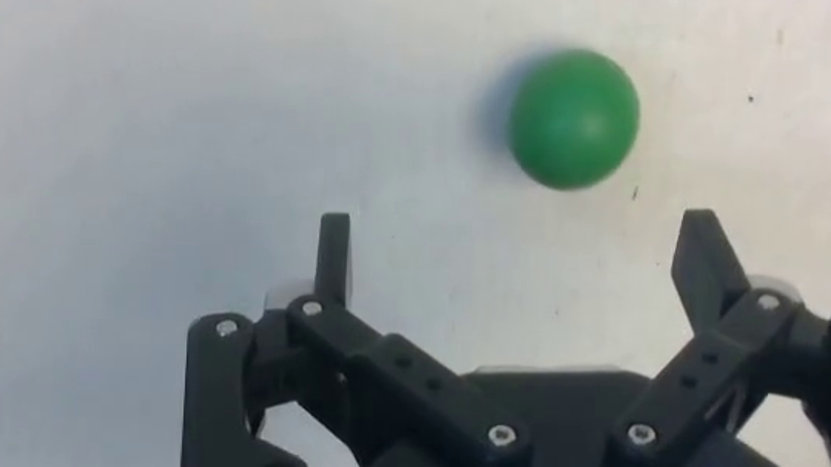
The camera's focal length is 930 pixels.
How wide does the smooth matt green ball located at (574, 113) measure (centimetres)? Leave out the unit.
4.0
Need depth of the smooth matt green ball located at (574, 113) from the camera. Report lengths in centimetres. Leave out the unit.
29.3
